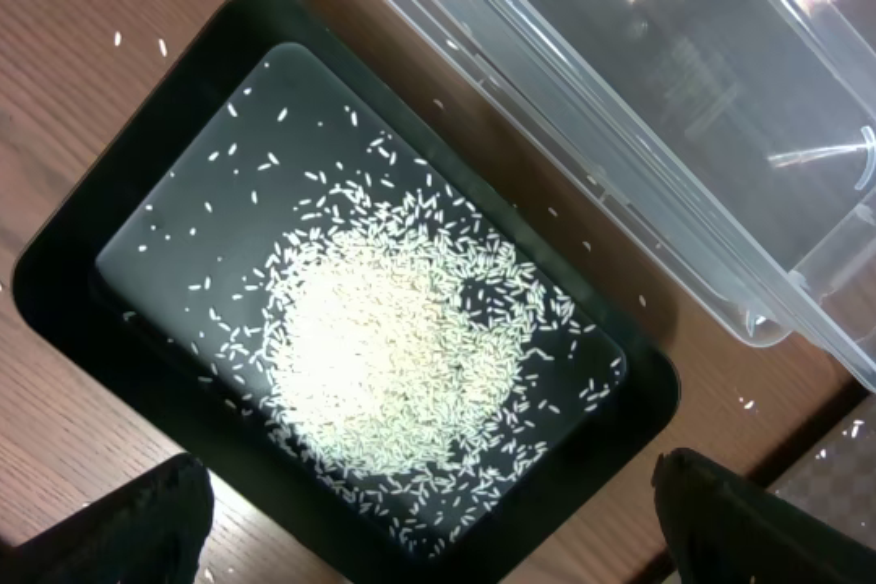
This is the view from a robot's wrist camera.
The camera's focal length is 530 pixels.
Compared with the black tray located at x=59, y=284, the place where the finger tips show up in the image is lower.
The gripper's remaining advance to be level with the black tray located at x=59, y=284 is 15.8 cm.
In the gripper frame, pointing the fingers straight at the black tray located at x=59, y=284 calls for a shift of 17.9 cm left and 3.6 cm down.
